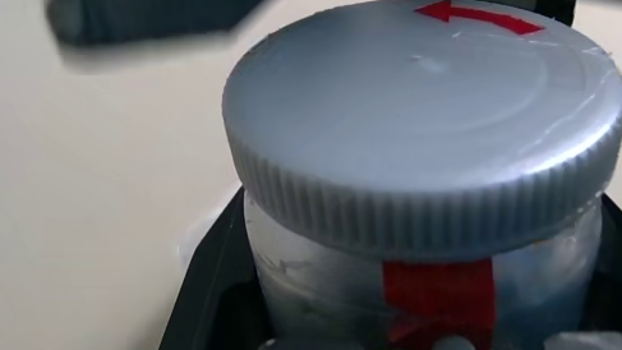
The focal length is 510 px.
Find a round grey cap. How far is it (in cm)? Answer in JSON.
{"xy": [414, 129], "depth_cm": 6.8}
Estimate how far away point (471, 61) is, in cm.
8.1
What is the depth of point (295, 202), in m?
0.07
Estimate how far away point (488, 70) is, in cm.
7.9
